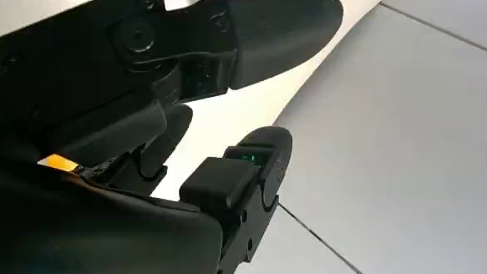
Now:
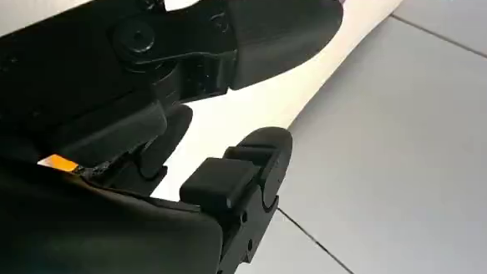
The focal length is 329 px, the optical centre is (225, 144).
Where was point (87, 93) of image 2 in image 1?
on the gripper
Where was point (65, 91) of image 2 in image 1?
on the gripper
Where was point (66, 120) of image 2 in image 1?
on the gripper
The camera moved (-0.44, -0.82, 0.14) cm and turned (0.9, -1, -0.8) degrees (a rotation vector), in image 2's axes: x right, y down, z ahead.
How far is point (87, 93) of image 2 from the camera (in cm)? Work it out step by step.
In image 1: it moves with the camera, so can't triangulate
Depth by eye ≈ 6.2 cm
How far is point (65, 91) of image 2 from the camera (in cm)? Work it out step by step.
In image 1: it moves with the camera, so can't triangulate
Depth by eye ≈ 6.2 cm
